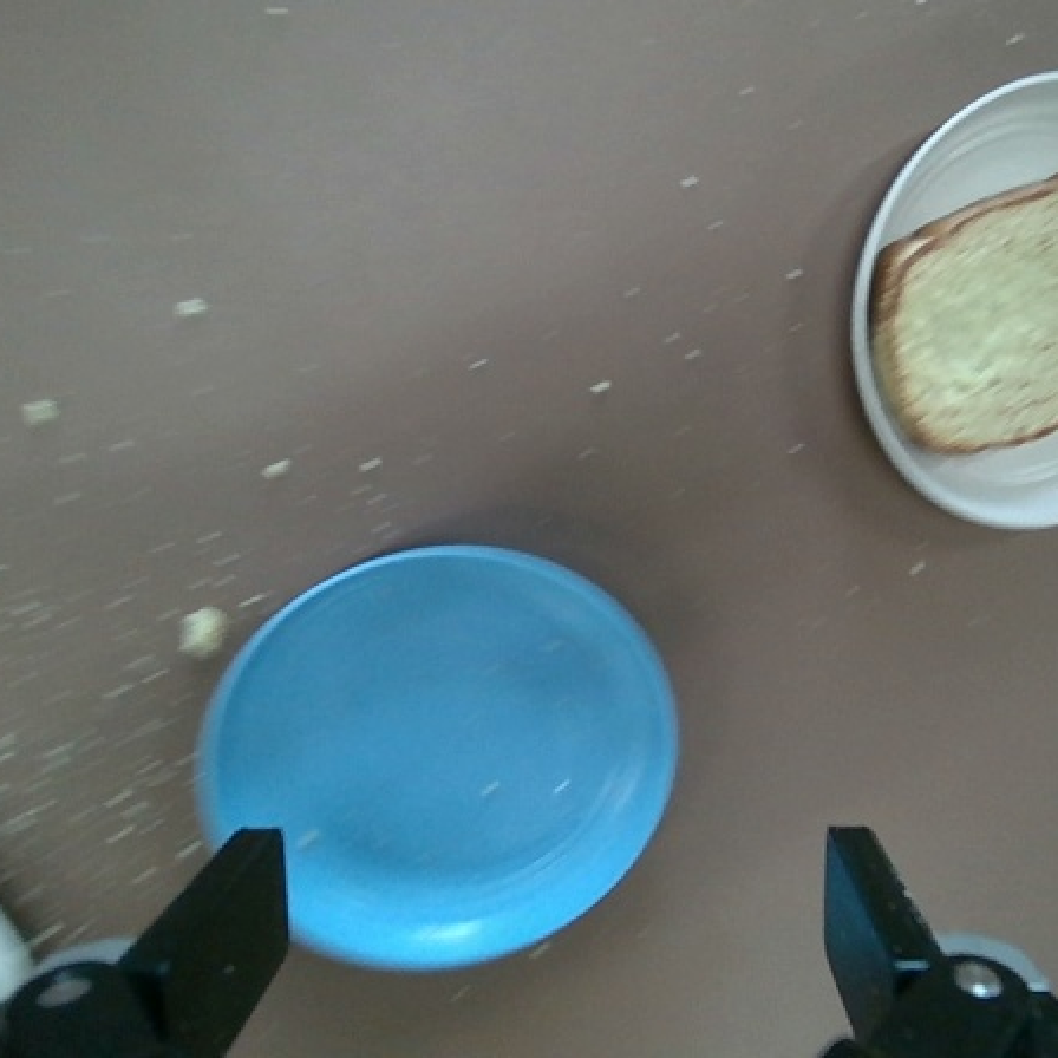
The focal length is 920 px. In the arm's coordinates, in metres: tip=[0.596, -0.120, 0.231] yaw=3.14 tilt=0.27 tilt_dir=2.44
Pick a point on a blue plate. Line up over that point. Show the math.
Blue plate: at (449, 721)
Going straight down, the gripper lands at: (474, 505)
Offset right in the picture: about -0.018 m
Offset up in the picture: about -0.096 m
Picture right, in the arm's axes = (cos(yaw), sin(yaw)) = (cos(3.14), sin(3.14)) = (-1.000, 0.002)
Picture up, in the arm's axes = (-sin(yaw), cos(yaw)) = (-0.002, -1.000)
Move = offset right * picture right + offset up * picture up = -0.018 * (-1.000, 0.002) + (-0.096) * (-0.002, -1.000) = (0.018, 0.096) m
Target = tip + move = (0.596, -0.120) + (0.018, 0.096) = (0.614, -0.024) m
Distance to move = sqrt(0.018^2 + 0.096^2) = 0.098 m
Lined up before the move (within 0.02 m)? 0.098 >= 0.02, so no
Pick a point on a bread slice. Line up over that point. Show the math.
Bread slice: at (1021, 303)
Going straight down, the gripper lands at: (474, 505)
Offset right in the picture: about 0.243 m
Offset up in the picture: about 0.078 m
Picture right, in the arm's axes = (cos(yaw), sin(yaw)) = (cos(3.14), sin(3.14)) = (-1.000, 0.002)
Picture up, in the arm's axes = (-sin(yaw), cos(yaw)) = (-0.002, -1.000)
Move = offset right * picture right + offset up * picture up = 0.243 * (-1.000, 0.002) + 0.078 * (-0.002, -1.000) = (-0.243, -0.078) m
Target = tip + move = (0.596, -0.120) + (-0.243, -0.078) = (0.353, -0.198) m
Distance to move = sqrt((-0.243)^2 + (-0.078)^2) = 0.255 m
Lined up before the move (within 0.02 m)? 0.255 >= 0.02, so no
